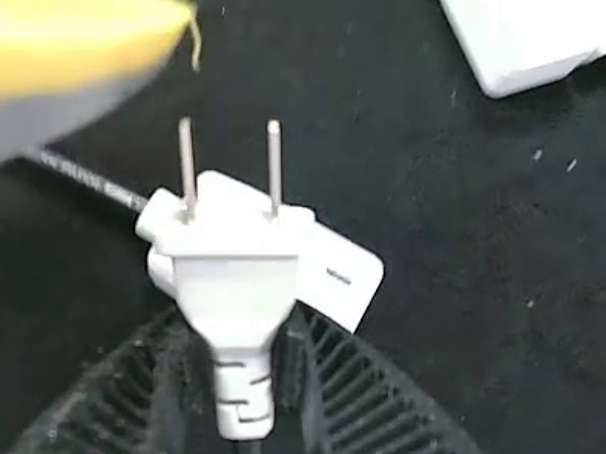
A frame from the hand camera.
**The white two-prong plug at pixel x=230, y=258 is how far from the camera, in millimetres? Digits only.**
113

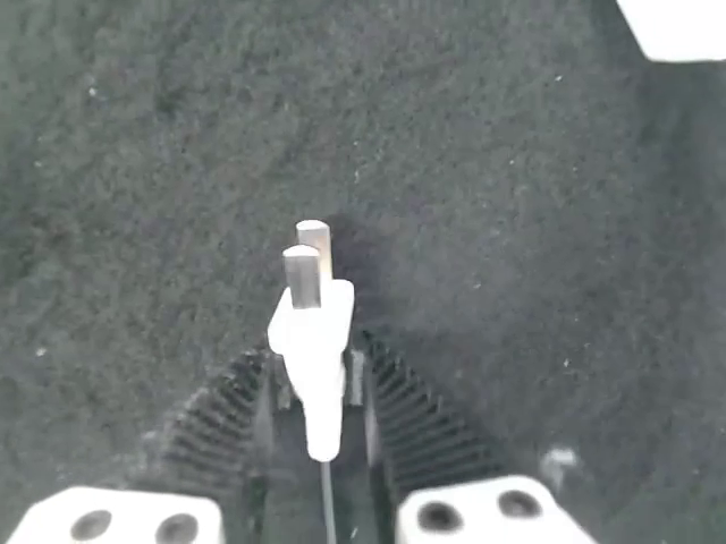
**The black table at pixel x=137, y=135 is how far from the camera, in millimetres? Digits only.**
103

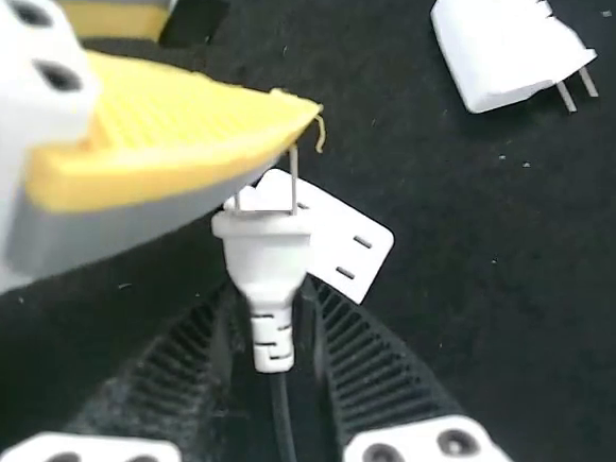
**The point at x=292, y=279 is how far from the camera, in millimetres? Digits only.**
119

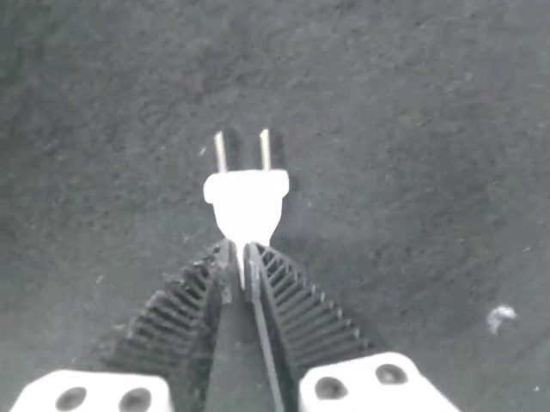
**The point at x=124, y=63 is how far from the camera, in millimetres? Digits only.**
109

